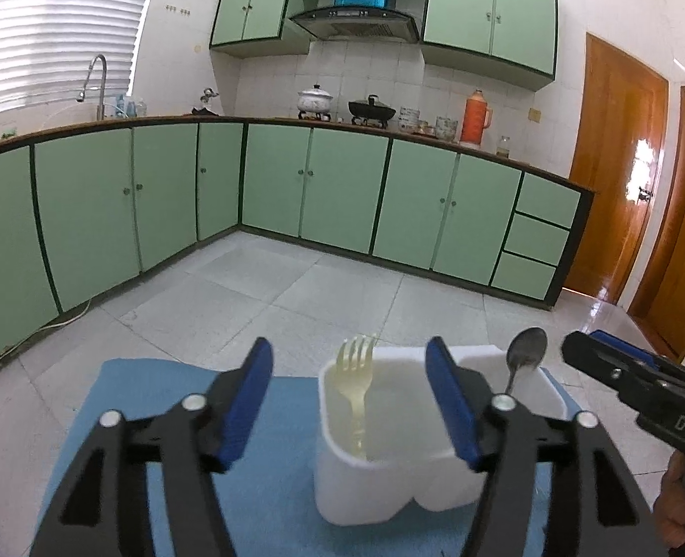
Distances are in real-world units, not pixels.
Q: distance between the spot at pixel (140,202) and the spot at pixel (543,397)? Tell me briefly.
~1.49 meters
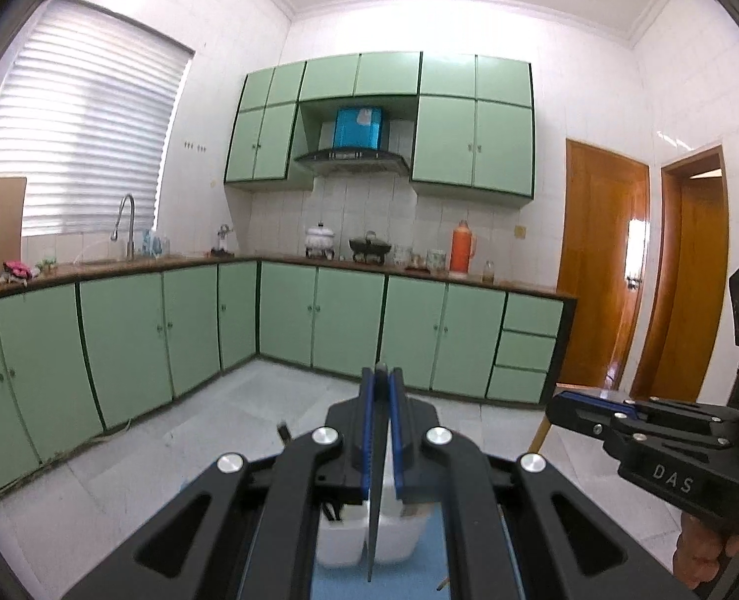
Q: distance between the spot at pixel (235,193) and the spot at pixel (577,198)? Tell me briefly.
~2.84 meters
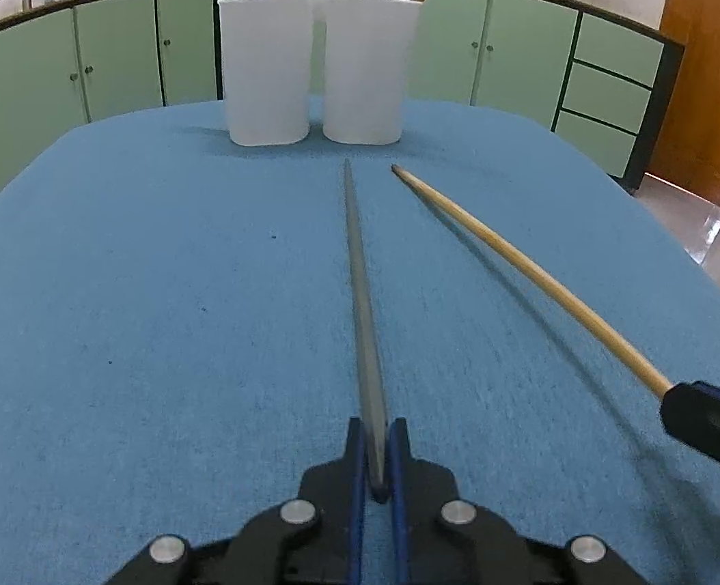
Q: distance between the spot at pixel (641,25) and the spot at pixel (335,397)? Tell me briefly.
~1.87 meters
